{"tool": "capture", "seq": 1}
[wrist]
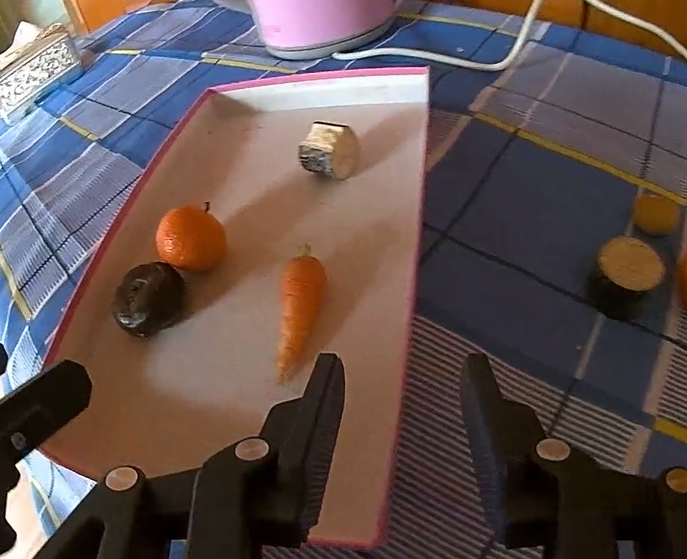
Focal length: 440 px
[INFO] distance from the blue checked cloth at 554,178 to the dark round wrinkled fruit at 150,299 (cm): 24.4
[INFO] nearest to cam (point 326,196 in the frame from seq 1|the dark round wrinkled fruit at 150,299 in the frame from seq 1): dark round wrinkled fruit at 150,299 in the frame from seq 1
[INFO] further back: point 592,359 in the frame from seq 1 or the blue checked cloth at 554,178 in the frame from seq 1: blue checked cloth at 554,178 in the frame from seq 1
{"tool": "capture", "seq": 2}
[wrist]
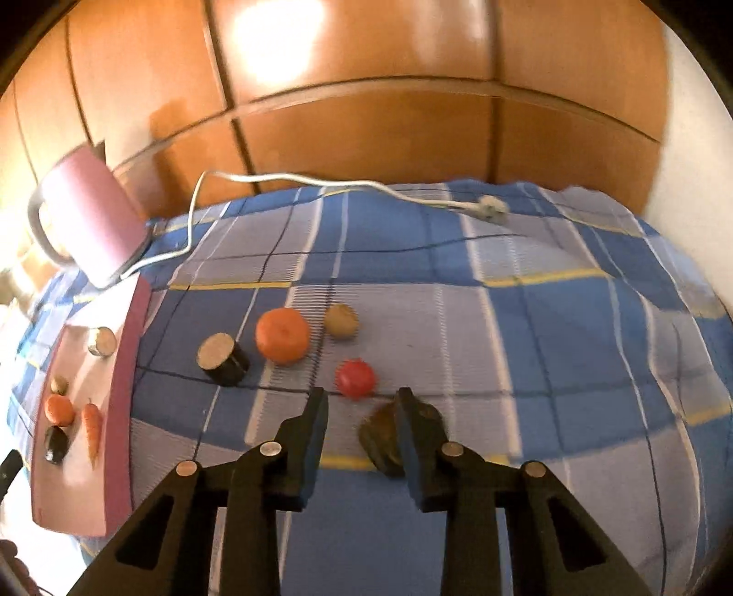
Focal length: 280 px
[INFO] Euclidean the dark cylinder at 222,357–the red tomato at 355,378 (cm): 9.5
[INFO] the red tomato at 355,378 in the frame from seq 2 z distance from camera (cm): 17.0
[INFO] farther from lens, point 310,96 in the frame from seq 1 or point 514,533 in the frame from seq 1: point 310,96 in the frame from seq 1
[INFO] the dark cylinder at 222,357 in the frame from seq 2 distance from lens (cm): 18.1
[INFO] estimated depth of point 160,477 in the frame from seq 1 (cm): 7.7
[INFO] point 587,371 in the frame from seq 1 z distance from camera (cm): 17.5
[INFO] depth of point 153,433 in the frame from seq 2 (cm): 16.6
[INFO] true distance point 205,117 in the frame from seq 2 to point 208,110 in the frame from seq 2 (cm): 1.3
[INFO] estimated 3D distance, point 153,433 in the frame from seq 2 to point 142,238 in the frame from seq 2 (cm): 35.5
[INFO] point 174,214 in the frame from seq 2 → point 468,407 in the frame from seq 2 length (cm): 59.4
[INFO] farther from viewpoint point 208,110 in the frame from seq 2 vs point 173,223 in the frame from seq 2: point 173,223 in the frame from seq 2
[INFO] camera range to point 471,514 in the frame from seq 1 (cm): 14.9
